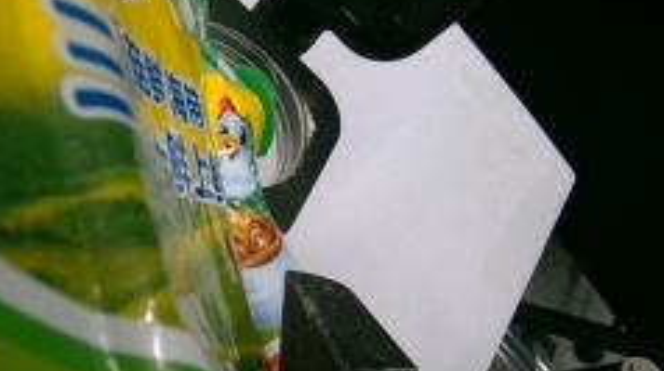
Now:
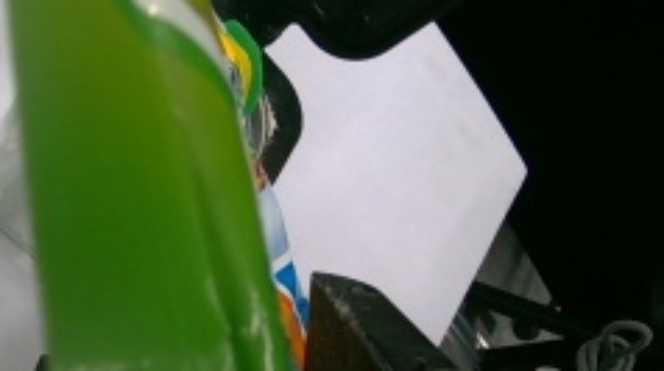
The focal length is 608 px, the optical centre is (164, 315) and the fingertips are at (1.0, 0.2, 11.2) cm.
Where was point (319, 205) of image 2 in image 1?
[360, 217]
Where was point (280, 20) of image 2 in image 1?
[313, 29]
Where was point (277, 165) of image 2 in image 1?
[313, 175]
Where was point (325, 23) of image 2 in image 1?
[357, 28]
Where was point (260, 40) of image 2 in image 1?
[293, 52]
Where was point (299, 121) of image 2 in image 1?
[337, 124]
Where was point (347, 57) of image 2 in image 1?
[381, 59]
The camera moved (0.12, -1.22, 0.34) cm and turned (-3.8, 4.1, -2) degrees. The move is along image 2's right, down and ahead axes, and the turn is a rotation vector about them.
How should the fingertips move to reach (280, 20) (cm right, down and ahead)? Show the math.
In image 1: (313, 29)
Lens distortion: small
Without the rotation = (313, 29) rotated by (3.8, -4.1, 2) degrees = (283, -12)
Parallax in y = -12 − 20 = -32 px
Pixels from centre = -12 − 315 = -327 px
Depth = (focal length × move down − pixels from centre × move ahead) ÷ parallax = (608 × (-1.22) − (-327) × 0.34) ÷ (-32) = (-741.76 − (-111.18)) ÷ (-32) = -630.58 ÷ (-32) = 19.7 cm
Right of the camera = (x − centre x) × depth ÷ focal length = (280 − 164) × 19.7 ÷ 608 = 3.8 cm
Down from the camera = (y − centre y) × depth ÷ focal length = (20 − 315) × 19.7 ÷ 608 = -9.6 cm
From the fingertips = (right, down, depth) − fingertips = (3.8, -9.6, 19.7) − (1.0, 0.2, 11.2) = (2.8, -9.8, 8.5) cm
Between the fingers? no
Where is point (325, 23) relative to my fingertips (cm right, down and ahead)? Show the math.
In image 1: (357, 28)
Lens distortion: small
Without the rotation = (357, 28) rotated by (3.8, -4.1, 2) degrees = (326, -10)
Parallax in y = -10 − 23 = -33 px
Pixels from centre = -10 − 315 = -325 px
Depth = (focal length × move down − pixels from centre × move ahead) ÷ parallax = (608 × (-1.22) − (-325) × 0.34) ÷ (-33) = (-741.76 − (-110.5)) ÷ (-33) = -631.26 ÷ (-33) = 19.1 cm
Right of the camera = (x − centre x) × depth ÷ focal length = (325 − 164) × 19.1 ÷ 608 = 5.1 cm
Down from the camera = (y − centre y) × depth ÷ focal length = (23 − 315) × 19.1 ÷ 608 = -9.2 cm
From the fingertips = (right, down, depth) − fingertips = (5.1, -9.2, 19.1) − (1.0, 0.2, 11.2) = (4.1, -9.4, 7.9) cm
Between the fingers? no
